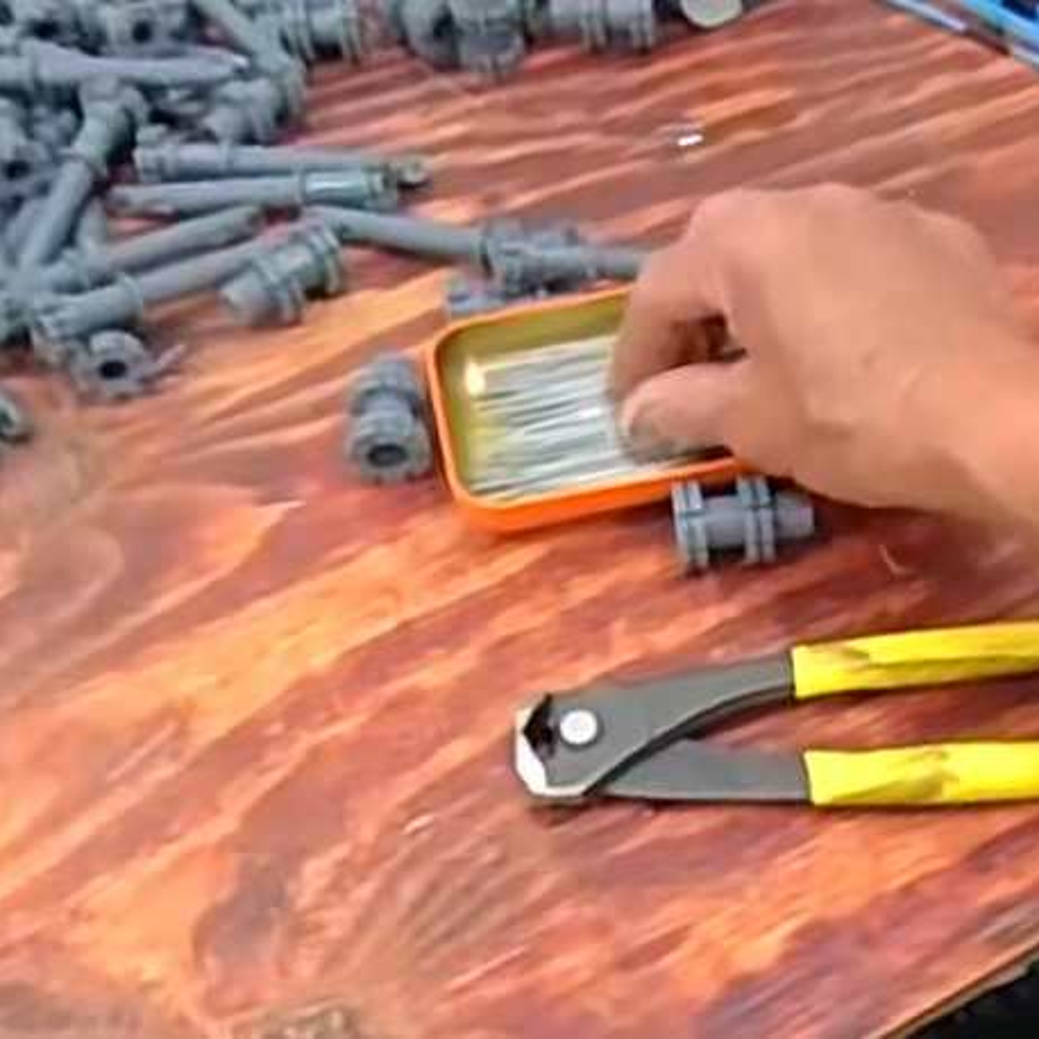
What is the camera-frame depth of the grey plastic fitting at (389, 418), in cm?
46.8
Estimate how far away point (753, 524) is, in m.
0.428
